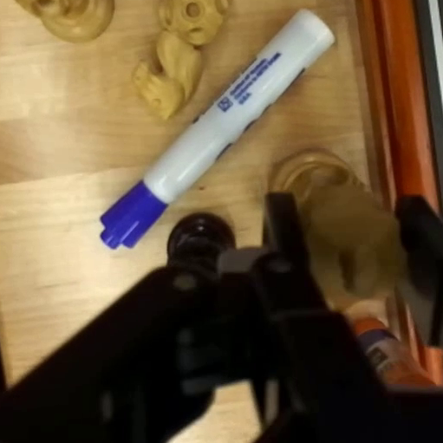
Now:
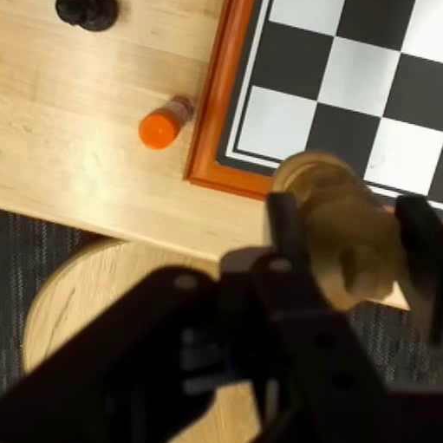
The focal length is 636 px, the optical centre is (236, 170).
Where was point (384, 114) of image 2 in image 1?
out of view
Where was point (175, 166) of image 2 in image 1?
hidden
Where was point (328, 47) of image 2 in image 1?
out of view
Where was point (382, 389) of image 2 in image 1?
on the gripper
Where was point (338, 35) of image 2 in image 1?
out of view
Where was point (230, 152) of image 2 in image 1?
out of view
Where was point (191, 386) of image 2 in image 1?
on the gripper
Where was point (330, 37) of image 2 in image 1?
out of view
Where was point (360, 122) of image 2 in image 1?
out of view
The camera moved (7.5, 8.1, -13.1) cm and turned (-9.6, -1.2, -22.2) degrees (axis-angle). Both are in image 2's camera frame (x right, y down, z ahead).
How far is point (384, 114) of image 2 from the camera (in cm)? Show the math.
Match in image 1: out of view, so can't triangulate
Estimated depth ~ 37.8 cm
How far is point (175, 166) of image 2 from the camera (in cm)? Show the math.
Match in image 1: hidden, so can't triangulate
Estimated depth ~ 41.2 cm
